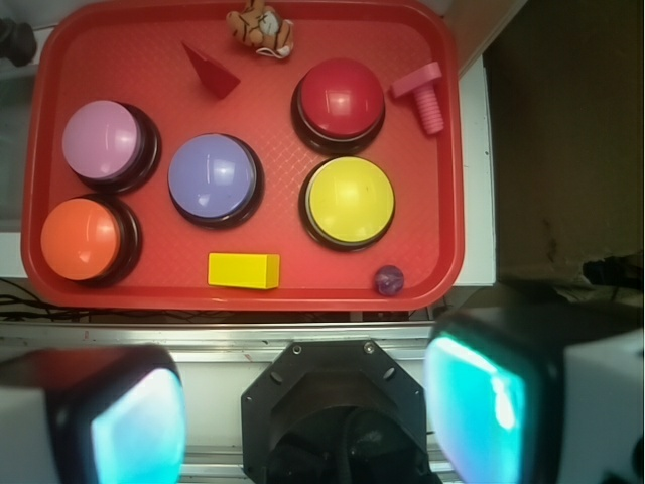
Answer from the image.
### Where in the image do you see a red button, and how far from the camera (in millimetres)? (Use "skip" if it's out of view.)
[339, 98], 280 mm

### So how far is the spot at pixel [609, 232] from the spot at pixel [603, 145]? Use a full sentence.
The segment joining the spot at pixel [609, 232] and the spot at pixel [603, 145] has a length of 65 mm.

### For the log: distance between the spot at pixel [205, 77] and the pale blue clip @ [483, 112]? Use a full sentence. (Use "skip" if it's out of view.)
skip

